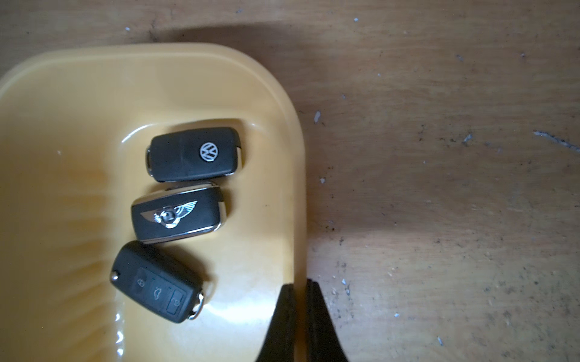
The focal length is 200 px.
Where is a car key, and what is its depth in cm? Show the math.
Position in the image: (147, 274)
Edges: (116, 256), (201, 308)
Span in pixels = sqrt((201 - 116)**2 + (308 - 256)**2) = 100 px
Real span ~ 6.7 cm
Depth = focal length * real span / span in pixels = 200 * 6.7 / 100 = 13.4 cm
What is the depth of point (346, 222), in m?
0.152
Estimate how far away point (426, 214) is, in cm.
14.9
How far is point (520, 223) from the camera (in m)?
0.146
